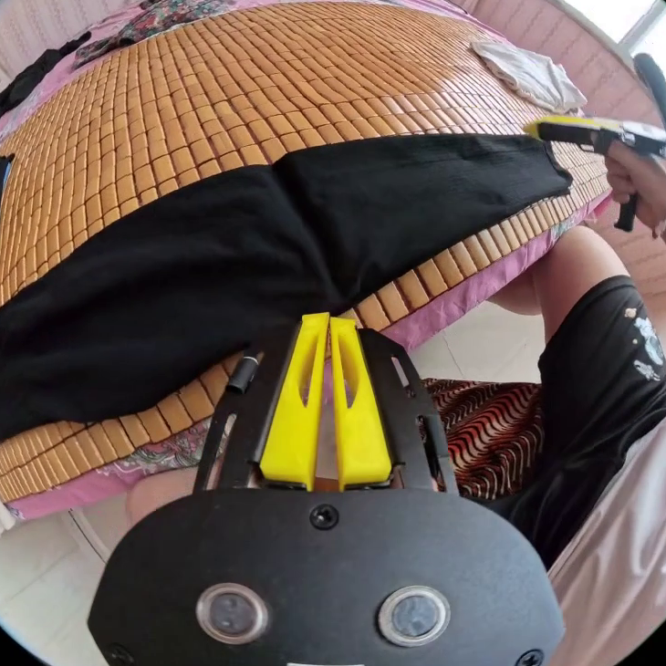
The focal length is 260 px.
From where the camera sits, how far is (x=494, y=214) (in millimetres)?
269

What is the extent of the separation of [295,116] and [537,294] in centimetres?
52.1

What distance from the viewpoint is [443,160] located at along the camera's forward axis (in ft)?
0.877

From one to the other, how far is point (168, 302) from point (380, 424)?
8.29 inches

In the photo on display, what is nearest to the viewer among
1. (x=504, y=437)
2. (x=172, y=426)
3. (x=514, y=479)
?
(x=172, y=426)

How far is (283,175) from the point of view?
0.764ft

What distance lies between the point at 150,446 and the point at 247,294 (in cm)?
18.2

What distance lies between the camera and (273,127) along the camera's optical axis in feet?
0.813

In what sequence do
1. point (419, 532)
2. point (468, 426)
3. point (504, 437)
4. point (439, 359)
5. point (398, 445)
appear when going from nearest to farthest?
1. point (419, 532)
2. point (398, 445)
3. point (504, 437)
4. point (468, 426)
5. point (439, 359)

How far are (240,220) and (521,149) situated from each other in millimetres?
488

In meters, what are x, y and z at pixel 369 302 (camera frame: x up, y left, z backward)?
(0.029, -0.034, -0.238)

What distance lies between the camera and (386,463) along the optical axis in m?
0.065

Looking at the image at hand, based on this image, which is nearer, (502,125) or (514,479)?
(514,479)

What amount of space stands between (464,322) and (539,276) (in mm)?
504

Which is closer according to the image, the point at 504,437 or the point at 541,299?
the point at 504,437

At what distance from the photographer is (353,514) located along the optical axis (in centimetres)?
4.9

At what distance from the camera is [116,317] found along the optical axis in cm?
19.0

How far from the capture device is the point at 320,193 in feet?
0.760

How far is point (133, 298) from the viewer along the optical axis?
194mm

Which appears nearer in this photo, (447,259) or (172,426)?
(172,426)

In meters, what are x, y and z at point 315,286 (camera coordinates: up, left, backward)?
(0.041, 0.016, -0.223)

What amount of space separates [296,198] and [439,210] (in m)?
0.159

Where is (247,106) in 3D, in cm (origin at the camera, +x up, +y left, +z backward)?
(30.5, 11.8, -25.2)
